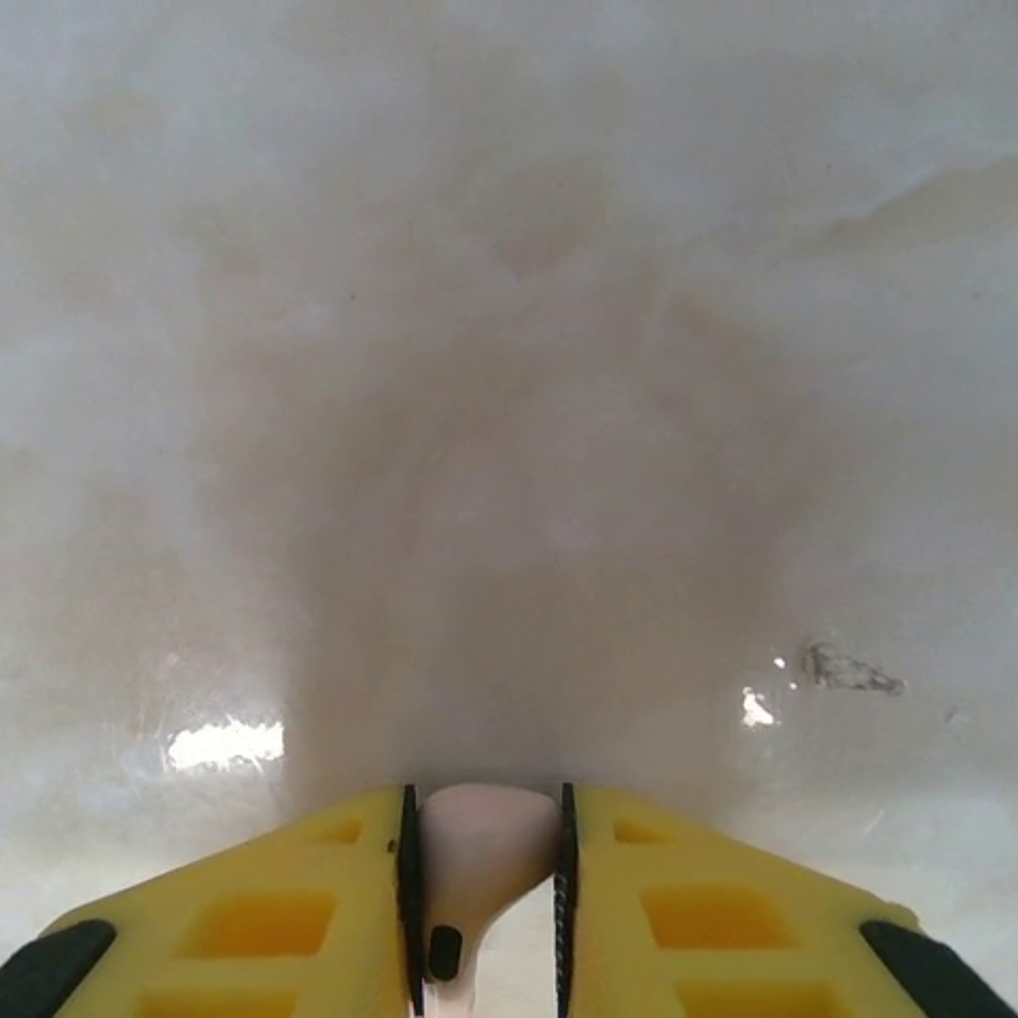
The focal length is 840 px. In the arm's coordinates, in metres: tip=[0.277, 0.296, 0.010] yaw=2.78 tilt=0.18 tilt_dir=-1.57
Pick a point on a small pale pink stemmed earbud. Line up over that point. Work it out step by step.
Small pale pink stemmed earbud: at (478, 849)
Going straight down, the gripper lands at: (491, 833)
Offset right in the image ≈ -0.001 m
Offset up in the image ≈ 0.003 m
Image right, in the arm's axes = (cos(yaw), sin(yaw)) = (cos(2.78), sin(2.78)) = (-0.935, 0.354)
Image up, in the arm's axes = (-sin(yaw), cos(yaw)) = (-0.354, -0.935)
Move = offset right · image right + offset up · image up = -0.001 · (-0.935, 0.354) + 0.003 · (-0.354, -0.935) = (0.000, -0.003) m
Goal = tip + move = (0.277, 0.296) + (0.000, -0.003) = (0.277, 0.293) m
Distance to move = √(0.000² + (-0.003)²) = 0.003 m
Lined up before moving (within 0.02 m)? 0.003 < 0.02, so yes
